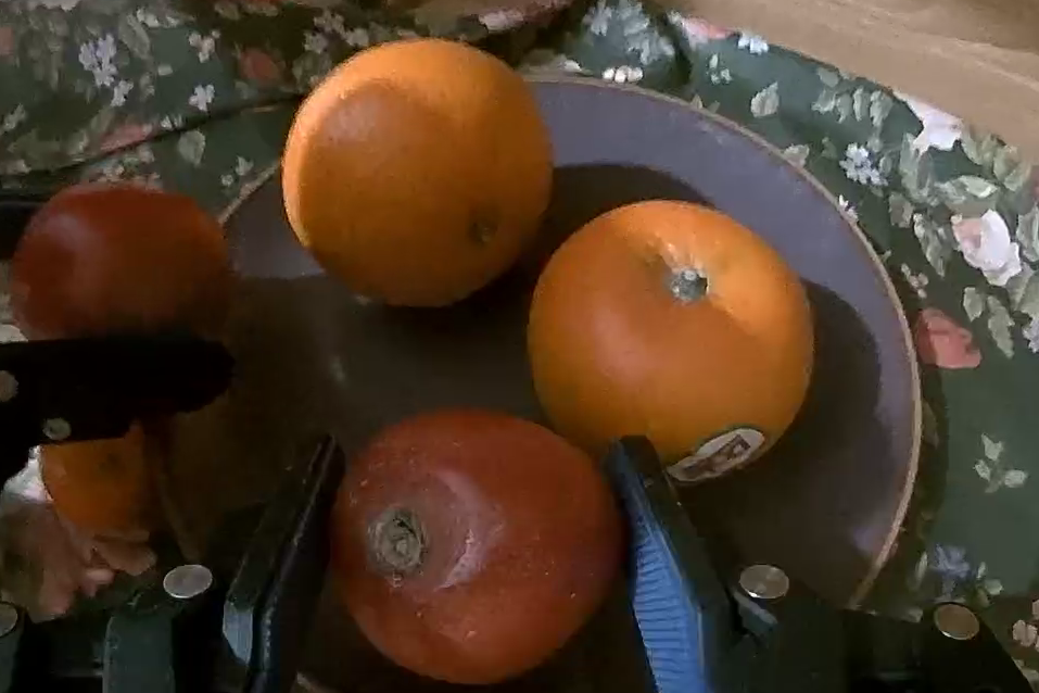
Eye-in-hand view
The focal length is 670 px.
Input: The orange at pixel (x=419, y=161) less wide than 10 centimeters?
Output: Yes.
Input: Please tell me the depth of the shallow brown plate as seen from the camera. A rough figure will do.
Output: That's 18 centimeters.
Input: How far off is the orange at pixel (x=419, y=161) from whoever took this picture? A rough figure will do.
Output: It's roughly 14 centimeters from the lens.
